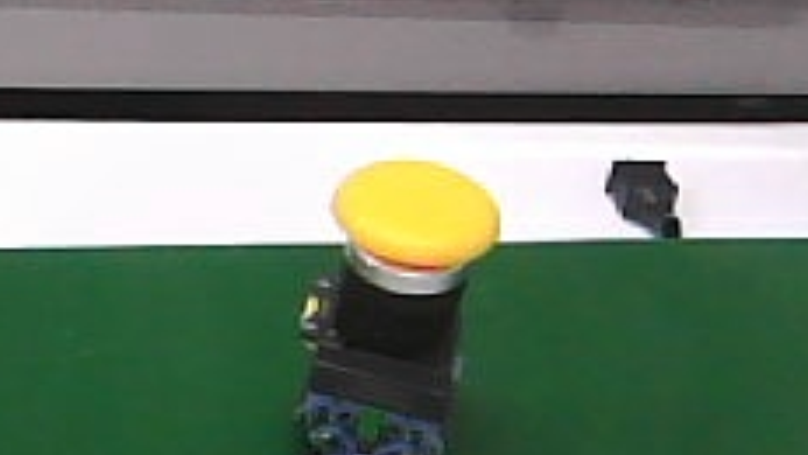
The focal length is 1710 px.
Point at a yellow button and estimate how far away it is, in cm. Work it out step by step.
Pixel: (410, 215)
Endpoints: (337, 215), (498, 215)
Size in the image = 498 - 337 = 161 px
Physical size: about 3.7 cm
Depth = focal length * physical size / size in the image = 1710 * 3.7 / 161 = 39.3 cm
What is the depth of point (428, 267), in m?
0.38
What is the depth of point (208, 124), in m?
0.68
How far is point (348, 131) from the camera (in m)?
0.68
